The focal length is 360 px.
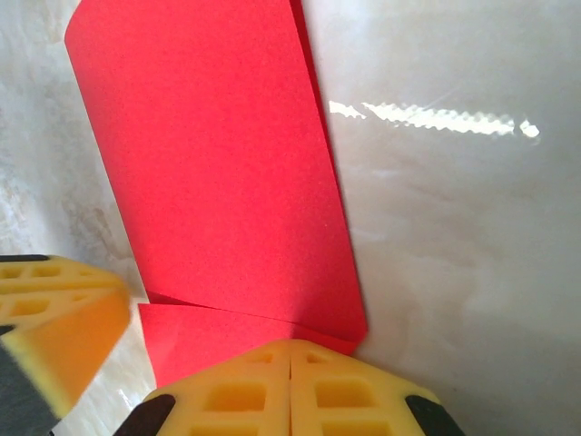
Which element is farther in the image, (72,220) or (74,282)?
(72,220)

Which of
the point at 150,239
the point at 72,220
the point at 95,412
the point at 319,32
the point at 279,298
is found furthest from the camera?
the point at 95,412

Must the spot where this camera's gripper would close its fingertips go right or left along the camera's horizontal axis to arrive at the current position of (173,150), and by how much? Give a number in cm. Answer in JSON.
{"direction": "left", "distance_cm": 3.4}

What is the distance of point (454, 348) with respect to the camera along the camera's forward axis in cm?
6.5

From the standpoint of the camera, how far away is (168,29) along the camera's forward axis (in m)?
0.090

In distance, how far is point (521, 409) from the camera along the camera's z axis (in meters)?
0.060

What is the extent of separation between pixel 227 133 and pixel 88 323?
0.078 metres

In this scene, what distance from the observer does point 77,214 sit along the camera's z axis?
162mm

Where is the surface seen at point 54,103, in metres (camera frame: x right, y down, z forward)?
(-0.098, -0.049, 0.147)

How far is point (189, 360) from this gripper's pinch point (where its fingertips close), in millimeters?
52

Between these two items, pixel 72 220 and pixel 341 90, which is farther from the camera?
pixel 72 220

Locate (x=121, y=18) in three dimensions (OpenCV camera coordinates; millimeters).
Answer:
(-49, -58, 101)

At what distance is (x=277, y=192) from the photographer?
3.19 inches

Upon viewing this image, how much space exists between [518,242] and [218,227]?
0.230 feet

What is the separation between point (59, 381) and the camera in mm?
99

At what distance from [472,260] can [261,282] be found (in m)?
0.051

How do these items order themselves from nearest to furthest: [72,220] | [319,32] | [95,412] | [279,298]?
[319,32] → [279,298] → [72,220] → [95,412]

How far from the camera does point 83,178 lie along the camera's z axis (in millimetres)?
147

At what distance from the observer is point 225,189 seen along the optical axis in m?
0.092

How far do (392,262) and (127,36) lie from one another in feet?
0.315

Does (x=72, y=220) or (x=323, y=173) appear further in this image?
(x=72, y=220)

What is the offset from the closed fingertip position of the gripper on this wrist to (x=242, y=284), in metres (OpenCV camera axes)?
(-0.014, -0.018, 0.003)

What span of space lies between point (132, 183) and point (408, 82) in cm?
9.7

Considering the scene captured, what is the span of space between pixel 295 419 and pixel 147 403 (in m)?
0.026

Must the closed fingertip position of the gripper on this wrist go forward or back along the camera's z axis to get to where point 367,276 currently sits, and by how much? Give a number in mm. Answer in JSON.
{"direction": "back", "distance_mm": 20}

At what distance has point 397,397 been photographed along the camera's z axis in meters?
0.062

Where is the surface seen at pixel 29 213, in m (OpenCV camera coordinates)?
(-0.154, -0.005, 0.208)
